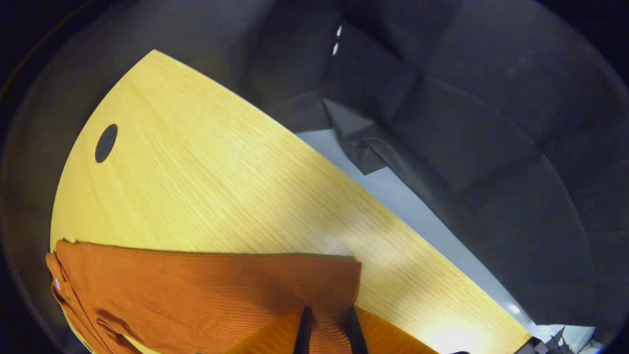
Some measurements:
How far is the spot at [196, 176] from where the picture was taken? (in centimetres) Approx. 16.3 centimetres.
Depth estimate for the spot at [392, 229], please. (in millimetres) Approx. 138 millimetres.
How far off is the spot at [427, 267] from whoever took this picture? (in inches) Approx. 5.1 inches.
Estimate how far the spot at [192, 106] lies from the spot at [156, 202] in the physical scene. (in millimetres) Approx. 105 millimetres.
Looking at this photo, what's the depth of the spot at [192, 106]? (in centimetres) Approx. 17.9 centimetres.
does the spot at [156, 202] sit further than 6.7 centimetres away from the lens Yes.
